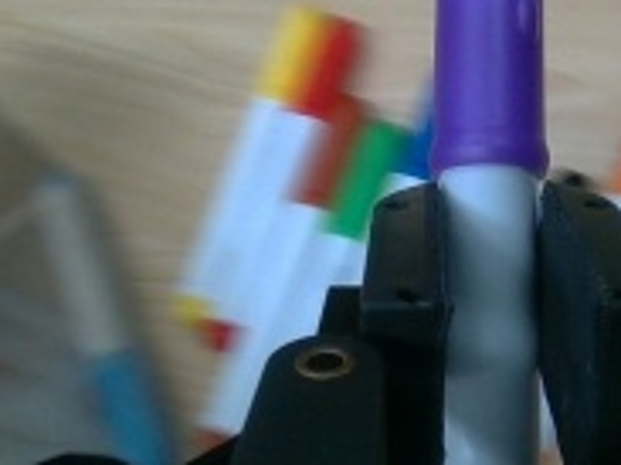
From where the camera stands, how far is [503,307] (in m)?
0.093

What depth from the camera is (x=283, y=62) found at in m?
0.294

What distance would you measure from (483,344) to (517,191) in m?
0.023

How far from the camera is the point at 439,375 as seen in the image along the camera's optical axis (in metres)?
0.078

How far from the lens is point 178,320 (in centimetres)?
28.5

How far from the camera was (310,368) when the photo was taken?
0.075 meters

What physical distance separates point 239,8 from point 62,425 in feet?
0.617

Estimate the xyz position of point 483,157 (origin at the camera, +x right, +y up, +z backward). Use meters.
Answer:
(0.025, 0.011, -0.102)

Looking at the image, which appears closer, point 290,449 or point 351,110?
point 290,449

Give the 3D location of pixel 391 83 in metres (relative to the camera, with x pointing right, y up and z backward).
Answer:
(0.033, 0.059, -0.287)

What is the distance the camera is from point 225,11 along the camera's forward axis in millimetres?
339

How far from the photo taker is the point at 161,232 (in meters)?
0.304

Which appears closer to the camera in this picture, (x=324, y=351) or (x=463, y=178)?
(x=324, y=351)

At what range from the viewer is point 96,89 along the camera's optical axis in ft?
1.158

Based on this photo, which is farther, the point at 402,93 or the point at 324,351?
the point at 402,93

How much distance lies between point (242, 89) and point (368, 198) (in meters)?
0.092
